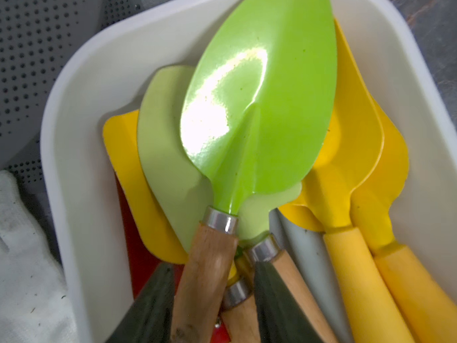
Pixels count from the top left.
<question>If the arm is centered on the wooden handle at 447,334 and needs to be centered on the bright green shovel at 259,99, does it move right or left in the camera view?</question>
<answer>left</answer>
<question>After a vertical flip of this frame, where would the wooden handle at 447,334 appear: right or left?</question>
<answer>right</answer>
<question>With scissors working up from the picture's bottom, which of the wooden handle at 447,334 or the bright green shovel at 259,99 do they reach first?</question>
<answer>the wooden handle</answer>
